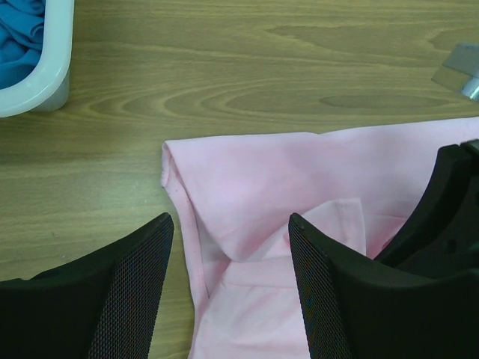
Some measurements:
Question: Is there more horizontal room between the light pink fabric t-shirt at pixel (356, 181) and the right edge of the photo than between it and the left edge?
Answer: no

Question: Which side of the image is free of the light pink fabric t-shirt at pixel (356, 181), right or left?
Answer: left

